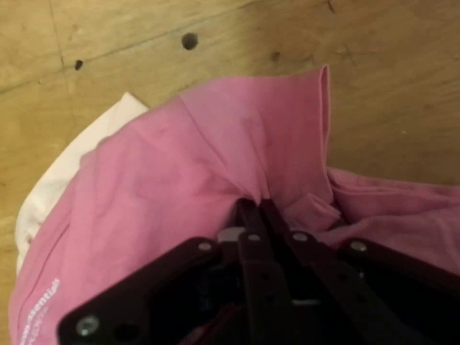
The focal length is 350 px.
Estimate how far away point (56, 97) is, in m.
0.22
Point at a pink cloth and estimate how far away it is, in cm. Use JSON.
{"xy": [228, 145], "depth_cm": 16.4}
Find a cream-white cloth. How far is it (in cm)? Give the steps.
Pixel: (128, 108)
Endpoints: (15, 242), (132, 95)
Size in pixels = sqrt((132 - 15)**2 + (242 - 95)**2) = 188 px
True size ~ 11.1 cm
Depth = focal length * true size / size in pixels = 350 * 11.1 / 188 = 20.7 cm
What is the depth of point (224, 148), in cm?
16.4
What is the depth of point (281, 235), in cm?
13.4
